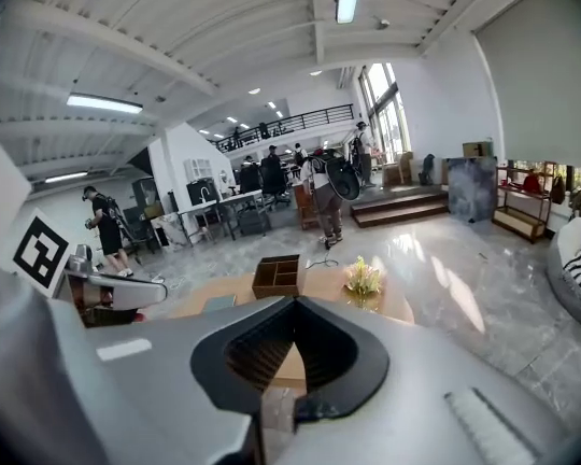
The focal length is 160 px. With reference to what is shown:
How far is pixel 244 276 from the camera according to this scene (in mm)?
855

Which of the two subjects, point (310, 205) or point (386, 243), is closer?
point (386, 243)

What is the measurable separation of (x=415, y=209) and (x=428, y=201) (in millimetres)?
378

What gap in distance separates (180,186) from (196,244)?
4.508 feet

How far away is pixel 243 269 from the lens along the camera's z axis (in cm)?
186.5

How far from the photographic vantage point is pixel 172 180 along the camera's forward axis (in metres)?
3.038

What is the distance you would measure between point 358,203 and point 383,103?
408.8 cm

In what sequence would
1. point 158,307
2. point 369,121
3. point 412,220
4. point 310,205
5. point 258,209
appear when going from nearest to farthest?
point 158,307 → point 412,220 → point 310,205 → point 258,209 → point 369,121

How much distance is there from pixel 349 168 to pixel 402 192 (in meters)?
1.629

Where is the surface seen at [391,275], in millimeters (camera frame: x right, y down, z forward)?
(803, 357, 1162)

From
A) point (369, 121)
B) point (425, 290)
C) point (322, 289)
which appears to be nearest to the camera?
point (322, 289)

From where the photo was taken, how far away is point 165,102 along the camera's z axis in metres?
1.919

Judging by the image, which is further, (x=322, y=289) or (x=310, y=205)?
(x=310, y=205)

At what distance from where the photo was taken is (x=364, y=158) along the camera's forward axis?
10.848 ft

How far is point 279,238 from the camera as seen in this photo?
8.410 feet

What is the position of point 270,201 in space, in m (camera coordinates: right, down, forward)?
(-0.452, -0.687, 3.574)

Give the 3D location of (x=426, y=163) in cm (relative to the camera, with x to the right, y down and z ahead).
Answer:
(251.7, -123.0, 225.1)

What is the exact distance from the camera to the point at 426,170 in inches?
91.51

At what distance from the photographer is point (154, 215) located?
3.401 meters

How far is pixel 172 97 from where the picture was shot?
1.860 meters

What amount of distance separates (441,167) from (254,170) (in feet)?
12.518

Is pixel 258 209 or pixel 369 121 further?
pixel 369 121

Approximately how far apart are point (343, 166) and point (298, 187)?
1041mm
